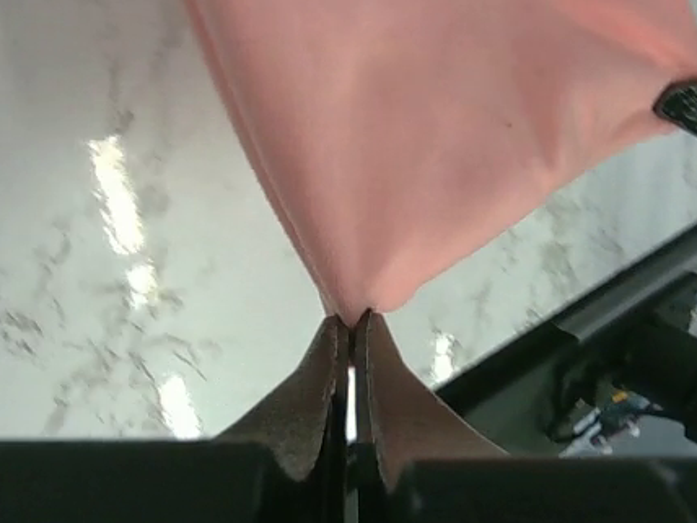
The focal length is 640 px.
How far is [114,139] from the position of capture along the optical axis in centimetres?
21.1

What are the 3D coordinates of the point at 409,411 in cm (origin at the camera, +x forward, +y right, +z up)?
(8.7, 0.8, -2.0)

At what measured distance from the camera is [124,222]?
22.3 cm

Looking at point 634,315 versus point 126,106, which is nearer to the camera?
point 126,106

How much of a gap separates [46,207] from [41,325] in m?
0.042

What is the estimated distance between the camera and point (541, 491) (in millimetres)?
32

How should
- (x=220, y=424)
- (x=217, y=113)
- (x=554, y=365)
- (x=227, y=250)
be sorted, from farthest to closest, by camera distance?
(x=554, y=365), (x=220, y=424), (x=227, y=250), (x=217, y=113)

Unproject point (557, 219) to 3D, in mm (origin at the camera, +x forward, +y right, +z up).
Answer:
(396, 131, 27)

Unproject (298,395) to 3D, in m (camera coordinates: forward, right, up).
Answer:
(0.095, -0.007, -0.020)

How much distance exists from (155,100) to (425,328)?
0.649 feet

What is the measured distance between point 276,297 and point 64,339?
0.087 metres

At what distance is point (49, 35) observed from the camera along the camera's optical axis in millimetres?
187

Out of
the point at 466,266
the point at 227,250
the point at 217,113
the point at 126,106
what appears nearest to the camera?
the point at 126,106

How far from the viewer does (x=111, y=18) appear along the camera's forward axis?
19.6 centimetres

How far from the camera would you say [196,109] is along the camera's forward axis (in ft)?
0.735

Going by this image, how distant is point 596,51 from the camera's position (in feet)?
0.842

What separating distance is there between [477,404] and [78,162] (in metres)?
0.298

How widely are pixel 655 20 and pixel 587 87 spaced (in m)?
0.052

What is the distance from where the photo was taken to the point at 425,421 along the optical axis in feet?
0.275

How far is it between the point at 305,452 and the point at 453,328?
30.5 cm

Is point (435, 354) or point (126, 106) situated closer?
point (126, 106)

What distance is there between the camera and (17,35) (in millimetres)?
182

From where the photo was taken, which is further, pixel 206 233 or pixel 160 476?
pixel 206 233
